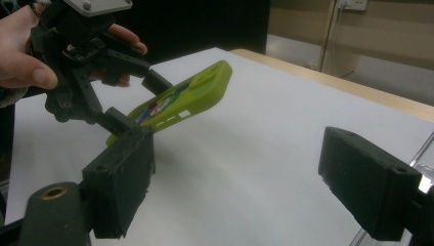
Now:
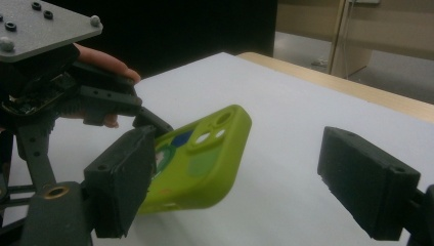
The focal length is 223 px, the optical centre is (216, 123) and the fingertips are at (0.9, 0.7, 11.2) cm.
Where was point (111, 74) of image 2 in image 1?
[127, 43]
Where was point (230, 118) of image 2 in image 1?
[218, 67]
